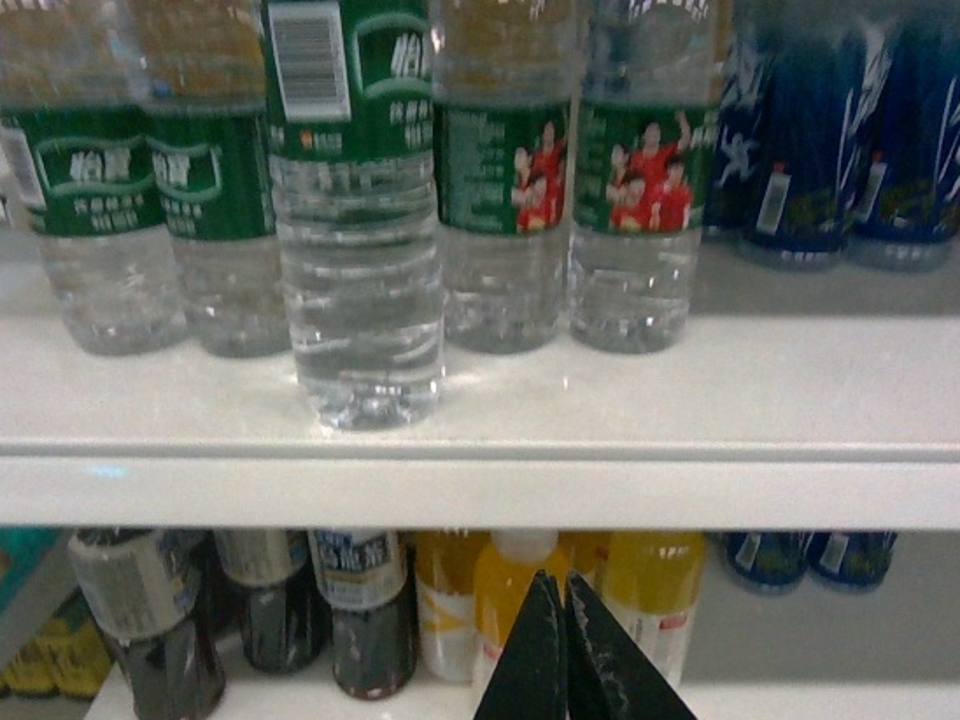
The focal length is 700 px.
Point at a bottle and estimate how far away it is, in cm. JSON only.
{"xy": [72, 123], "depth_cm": 29.4}
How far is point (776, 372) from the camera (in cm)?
34.2
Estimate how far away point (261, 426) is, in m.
0.30
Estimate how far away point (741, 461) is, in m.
0.29
